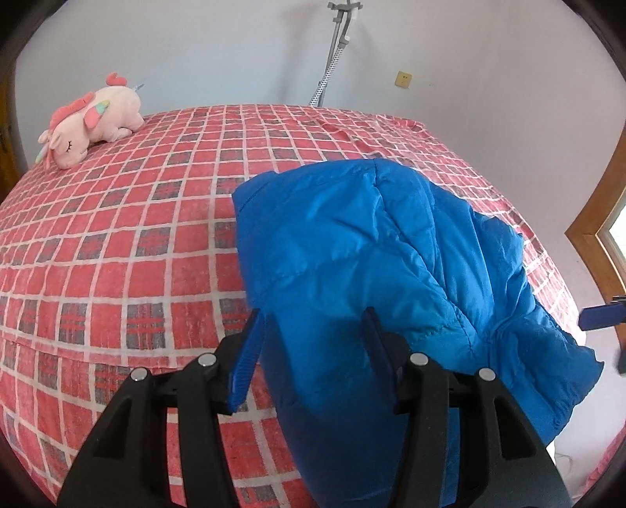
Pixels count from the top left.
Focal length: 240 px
* **point 250,320 compared to point 437,70, nearer:** point 250,320
* **spatial distance point 250,320 to point 471,199:** 54.3 cm
* **point 210,230 / point 290,411 distance:** 20.8 cm
* **sensor-to-point 210,230 distance:** 25.0 cm
* **d(point 225,70, point 437,70):** 113.1 cm
* **closest between point 225,70 and point 471,199:** point 471,199
